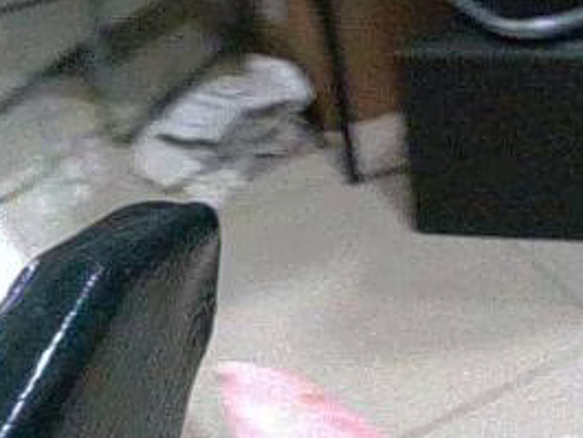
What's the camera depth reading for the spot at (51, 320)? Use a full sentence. Along the camera's viewing axis, the spot at (51, 320) is 75 millimetres out.
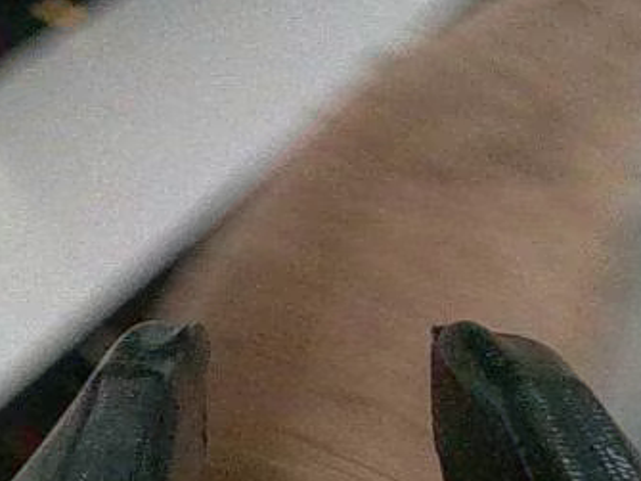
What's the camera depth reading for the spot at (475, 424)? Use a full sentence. Along the camera's viewing axis, the spot at (475, 424) is 85 millimetres out.
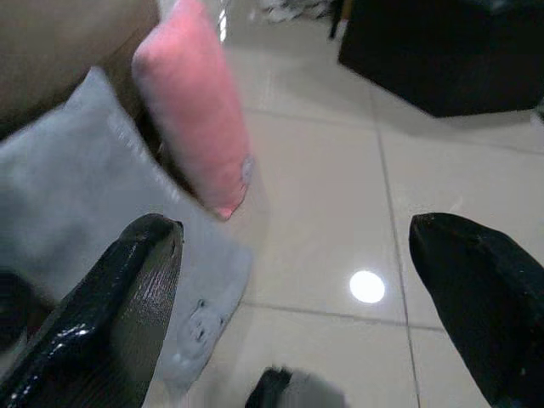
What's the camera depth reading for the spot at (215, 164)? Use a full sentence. Along the camera's viewing axis, the spot at (215, 164) is 617 millimetres out.
